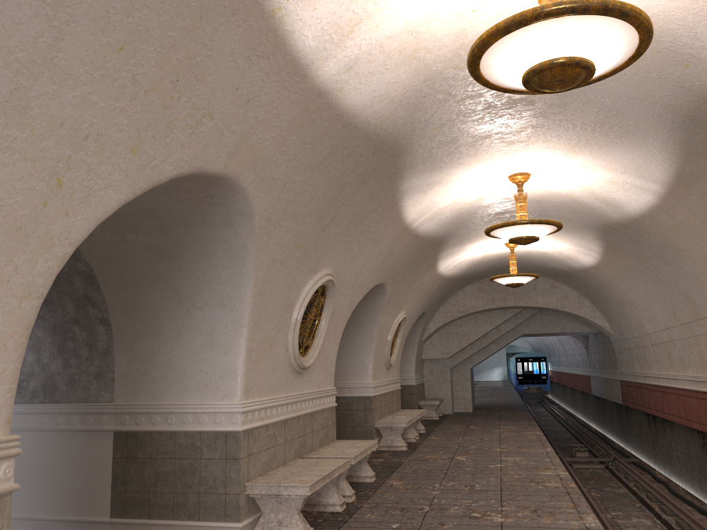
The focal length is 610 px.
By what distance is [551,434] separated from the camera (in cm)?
2272

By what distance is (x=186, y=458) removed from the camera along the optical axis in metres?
5.57

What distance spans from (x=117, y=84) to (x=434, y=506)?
544 cm

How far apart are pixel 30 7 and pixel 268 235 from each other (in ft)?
10.1

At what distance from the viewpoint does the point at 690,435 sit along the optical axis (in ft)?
37.5

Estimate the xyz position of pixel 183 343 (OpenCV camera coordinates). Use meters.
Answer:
(-1.58, 0.73, 5.71)

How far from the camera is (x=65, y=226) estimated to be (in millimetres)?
3086

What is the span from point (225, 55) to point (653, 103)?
408 centimetres

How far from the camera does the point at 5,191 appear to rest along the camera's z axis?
2.68 meters

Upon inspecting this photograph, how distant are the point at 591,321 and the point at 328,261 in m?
12.2

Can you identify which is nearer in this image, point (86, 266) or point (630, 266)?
point (86, 266)

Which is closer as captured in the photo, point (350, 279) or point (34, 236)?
point (34, 236)

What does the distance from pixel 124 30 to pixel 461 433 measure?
480 inches

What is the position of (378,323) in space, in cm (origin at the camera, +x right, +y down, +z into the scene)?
(45, 107, 1119)

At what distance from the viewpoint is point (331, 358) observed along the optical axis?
8498 mm

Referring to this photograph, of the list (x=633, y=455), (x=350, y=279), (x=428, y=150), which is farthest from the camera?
(x=633, y=455)

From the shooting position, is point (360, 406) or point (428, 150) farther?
point (360, 406)

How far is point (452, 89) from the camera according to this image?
212 inches

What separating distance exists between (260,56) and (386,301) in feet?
25.0

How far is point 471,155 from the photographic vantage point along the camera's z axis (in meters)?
7.19

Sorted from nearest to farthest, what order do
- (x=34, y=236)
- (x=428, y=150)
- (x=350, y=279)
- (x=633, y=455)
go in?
1. (x=34, y=236)
2. (x=428, y=150)
3. (x=350, y=279)
4. (x=633, y=455)

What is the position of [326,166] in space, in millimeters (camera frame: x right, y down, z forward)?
(-242, -873, 5433)

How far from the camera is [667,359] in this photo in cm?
1210
